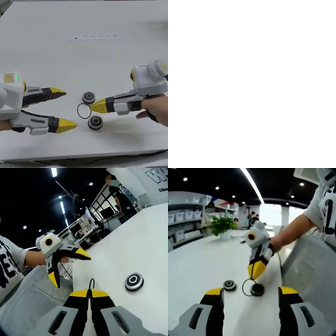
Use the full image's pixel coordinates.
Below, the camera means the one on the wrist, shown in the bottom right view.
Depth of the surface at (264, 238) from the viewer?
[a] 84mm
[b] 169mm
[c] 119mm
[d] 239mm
[d]
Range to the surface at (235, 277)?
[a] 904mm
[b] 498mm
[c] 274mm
[c]
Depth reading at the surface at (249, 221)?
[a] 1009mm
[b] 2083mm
[b]
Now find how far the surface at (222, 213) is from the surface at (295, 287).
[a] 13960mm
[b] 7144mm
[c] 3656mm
[c]
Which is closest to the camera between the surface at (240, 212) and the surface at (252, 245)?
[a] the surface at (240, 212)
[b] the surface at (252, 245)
[b]
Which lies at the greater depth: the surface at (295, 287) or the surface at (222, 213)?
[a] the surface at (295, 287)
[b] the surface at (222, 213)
[b]
